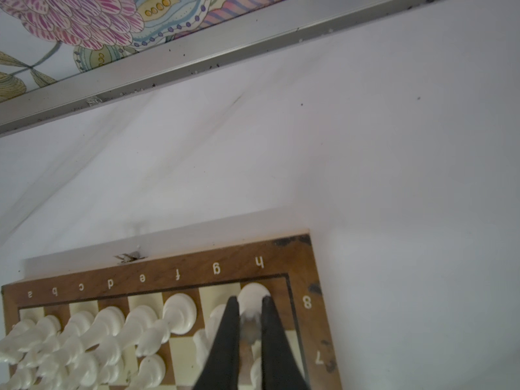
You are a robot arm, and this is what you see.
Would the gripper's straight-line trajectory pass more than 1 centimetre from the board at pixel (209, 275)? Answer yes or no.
yes

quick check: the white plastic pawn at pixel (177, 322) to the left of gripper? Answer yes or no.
yes

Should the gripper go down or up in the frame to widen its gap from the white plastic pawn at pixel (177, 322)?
up

